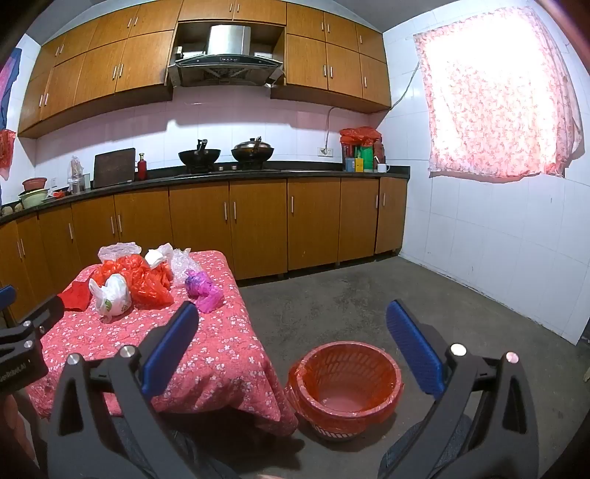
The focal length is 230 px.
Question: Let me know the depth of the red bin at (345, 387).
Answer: 61.8 cm

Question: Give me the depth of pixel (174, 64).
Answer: 102.7 cm

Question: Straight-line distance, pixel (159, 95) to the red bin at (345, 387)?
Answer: 210.5 cm

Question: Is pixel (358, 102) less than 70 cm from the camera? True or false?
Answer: False

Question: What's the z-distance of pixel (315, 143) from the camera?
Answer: 199.8 cm

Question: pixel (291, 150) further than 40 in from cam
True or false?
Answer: True

